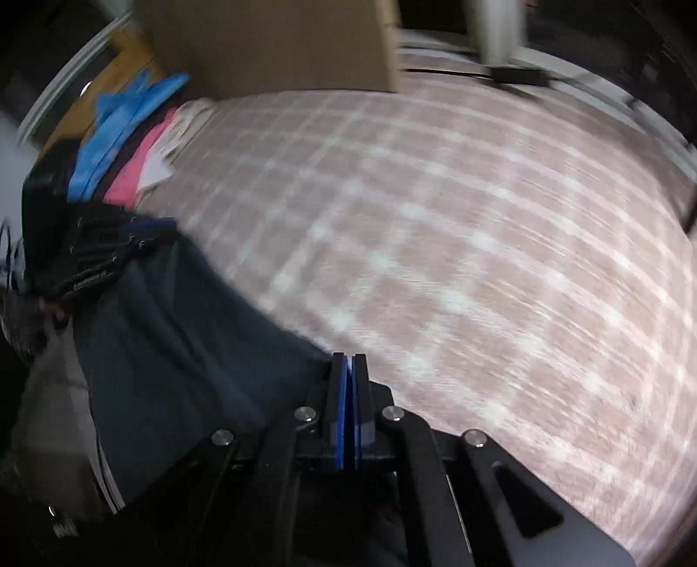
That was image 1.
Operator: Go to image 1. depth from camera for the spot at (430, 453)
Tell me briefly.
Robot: 0.057 meters, roughly.
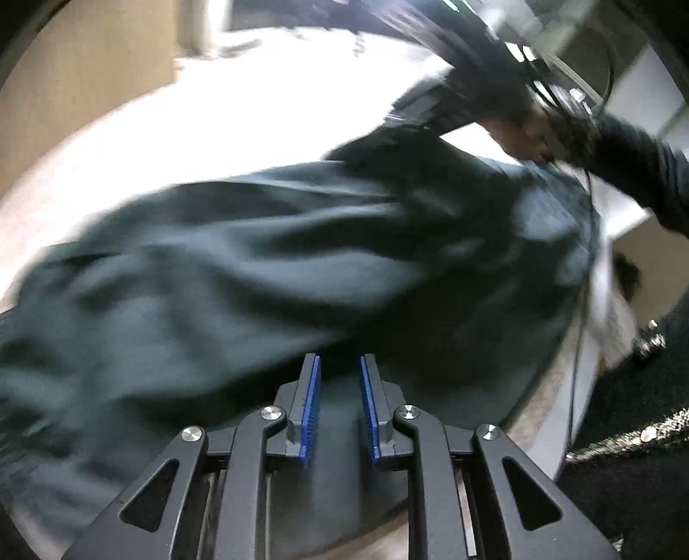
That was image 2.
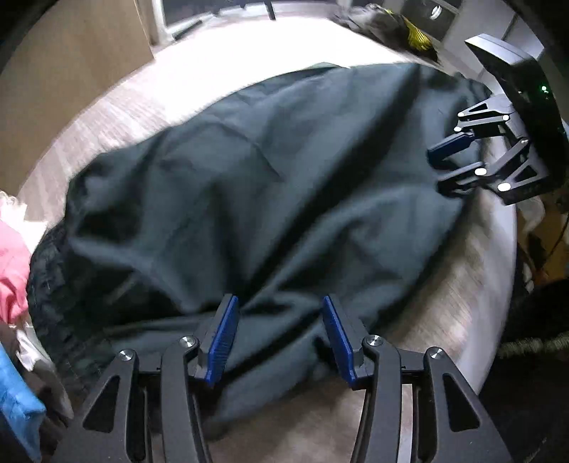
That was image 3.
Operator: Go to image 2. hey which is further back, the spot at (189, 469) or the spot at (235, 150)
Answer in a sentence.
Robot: I think the spot at (235, 150).
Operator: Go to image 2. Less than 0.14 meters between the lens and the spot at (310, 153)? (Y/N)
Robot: N.
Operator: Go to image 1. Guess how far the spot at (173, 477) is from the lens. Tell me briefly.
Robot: Around 0.047 meters.
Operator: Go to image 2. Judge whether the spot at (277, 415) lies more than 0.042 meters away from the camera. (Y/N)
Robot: Y.
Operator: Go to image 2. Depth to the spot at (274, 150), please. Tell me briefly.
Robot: Estimated at 0.217 meters.
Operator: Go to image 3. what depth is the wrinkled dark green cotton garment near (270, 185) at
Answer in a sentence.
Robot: It's about 0.138 meters away.
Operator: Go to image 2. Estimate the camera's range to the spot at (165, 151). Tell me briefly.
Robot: Depth: 0.188 meters.
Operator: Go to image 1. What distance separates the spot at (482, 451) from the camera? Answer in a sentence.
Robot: The depth is 0.057 meters.
